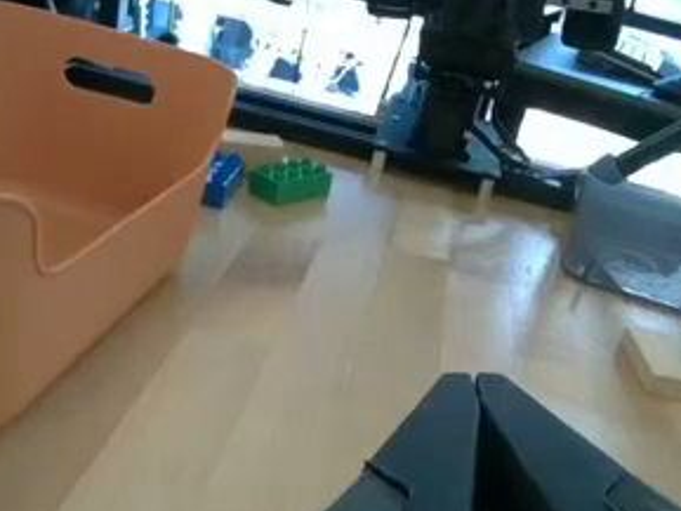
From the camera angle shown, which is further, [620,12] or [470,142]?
[470,142]

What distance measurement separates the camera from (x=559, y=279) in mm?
581

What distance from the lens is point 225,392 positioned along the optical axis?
1.229 feet

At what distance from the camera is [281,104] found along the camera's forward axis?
0.783 metres

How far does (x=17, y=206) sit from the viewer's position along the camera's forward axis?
0.842ft

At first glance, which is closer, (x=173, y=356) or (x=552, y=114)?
(x=173, y=356)

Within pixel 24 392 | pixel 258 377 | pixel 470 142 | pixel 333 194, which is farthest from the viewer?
pixel 470 142

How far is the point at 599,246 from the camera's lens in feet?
1.863

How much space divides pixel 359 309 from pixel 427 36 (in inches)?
11.48

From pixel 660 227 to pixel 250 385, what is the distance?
337 millimetres

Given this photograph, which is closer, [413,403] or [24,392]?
[24,392]

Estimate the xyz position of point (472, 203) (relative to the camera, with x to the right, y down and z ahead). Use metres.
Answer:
(0.124, -0.048, 0.703)

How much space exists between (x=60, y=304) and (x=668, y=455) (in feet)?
1.033

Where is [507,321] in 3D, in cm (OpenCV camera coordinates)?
(11.2, 4.4, 50.2)

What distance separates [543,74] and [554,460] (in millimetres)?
1043

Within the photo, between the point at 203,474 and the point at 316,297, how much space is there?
173 mm

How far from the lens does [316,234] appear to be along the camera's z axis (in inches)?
22.08

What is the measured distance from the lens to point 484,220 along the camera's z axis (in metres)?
0.669

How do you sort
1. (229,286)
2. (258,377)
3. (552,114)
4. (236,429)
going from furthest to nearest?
(552,114)
(229,286)
(258,377)
(236,429)

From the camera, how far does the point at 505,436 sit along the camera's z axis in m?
0.081

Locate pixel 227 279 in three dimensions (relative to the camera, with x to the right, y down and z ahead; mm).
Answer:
(-68, 15, 476)

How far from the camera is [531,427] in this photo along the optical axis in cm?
8.4
